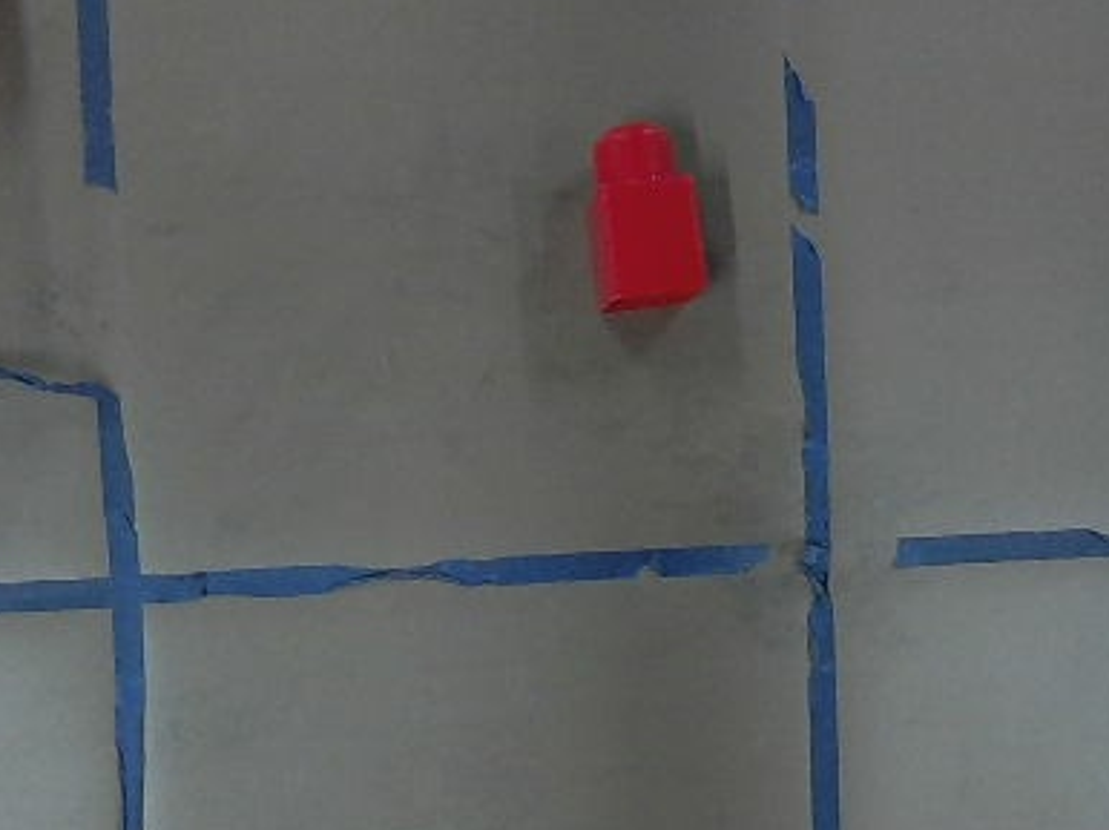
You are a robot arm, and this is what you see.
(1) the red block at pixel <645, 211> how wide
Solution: 1.3 in
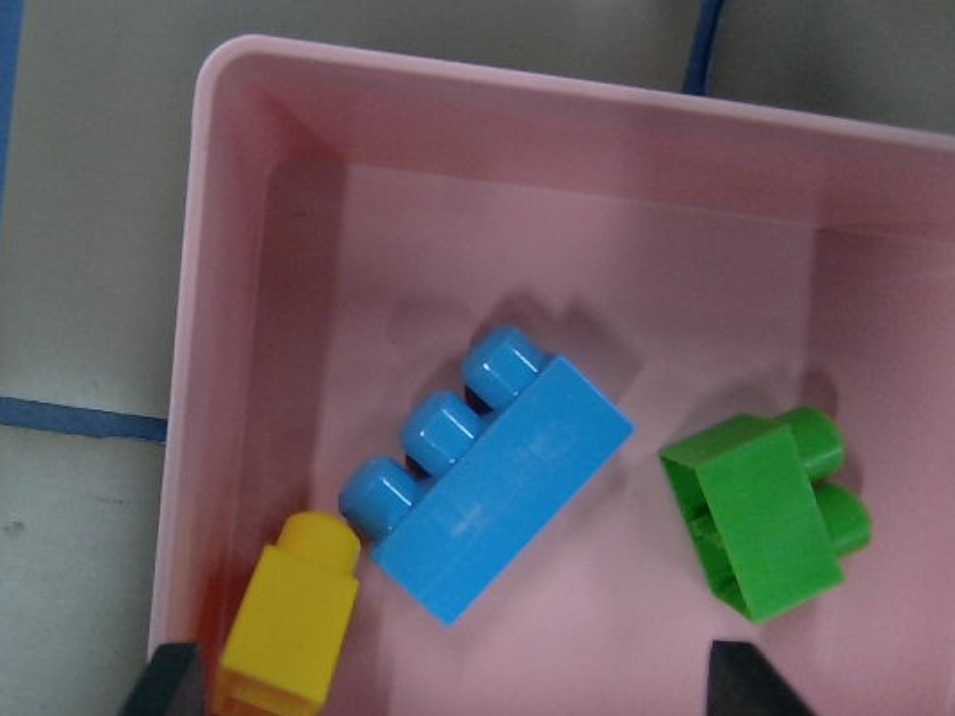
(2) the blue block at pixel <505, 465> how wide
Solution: 2.3 in
